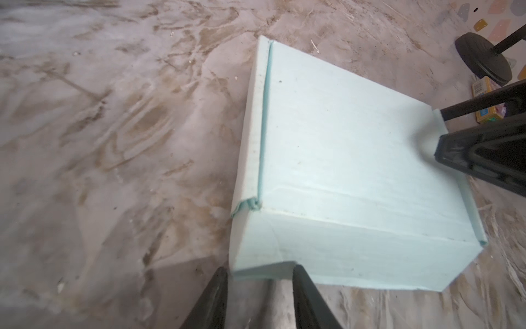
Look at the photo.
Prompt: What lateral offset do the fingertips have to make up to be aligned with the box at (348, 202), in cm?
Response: Right 4.6 centimeters

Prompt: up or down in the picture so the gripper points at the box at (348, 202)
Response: Up

